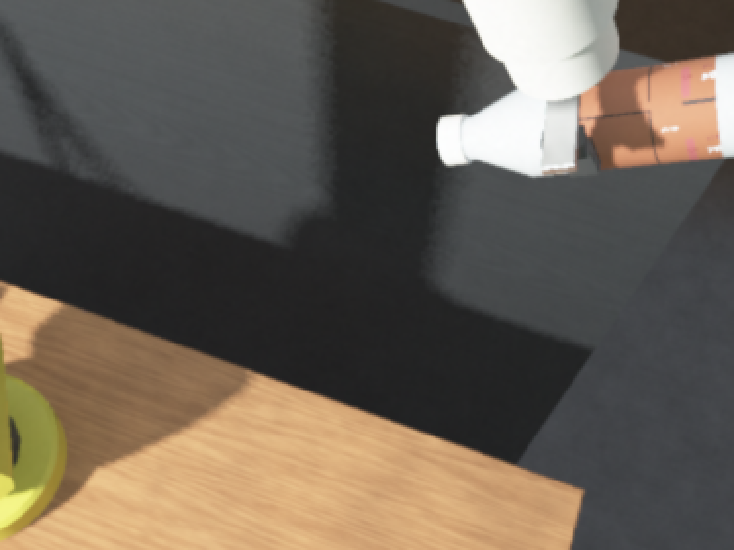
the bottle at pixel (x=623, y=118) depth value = 494 millimetres
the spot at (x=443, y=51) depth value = 718 millimetres
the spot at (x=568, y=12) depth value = 410 millimetres
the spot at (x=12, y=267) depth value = 1503 millimetres
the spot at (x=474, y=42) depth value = 698 millimetres
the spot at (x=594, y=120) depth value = 500 millimetres
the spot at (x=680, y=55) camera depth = 2026 millimetres
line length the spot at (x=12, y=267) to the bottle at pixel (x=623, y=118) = 1248 millimetres
